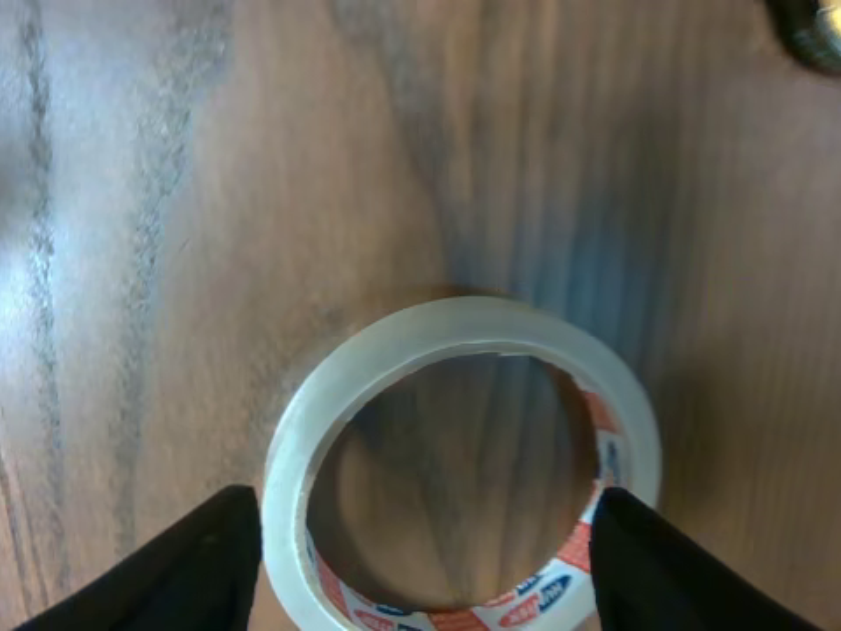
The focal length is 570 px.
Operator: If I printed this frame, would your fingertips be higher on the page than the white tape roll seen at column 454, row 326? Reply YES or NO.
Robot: NO.
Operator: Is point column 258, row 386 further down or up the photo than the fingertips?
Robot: In the photo, point column 258, row 386 appears further up.
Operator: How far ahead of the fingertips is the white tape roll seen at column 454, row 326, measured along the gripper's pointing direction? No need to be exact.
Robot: Roughly 3 centimetres ahead of the tips.
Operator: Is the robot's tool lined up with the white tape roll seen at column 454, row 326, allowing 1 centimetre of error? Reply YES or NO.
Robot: NO
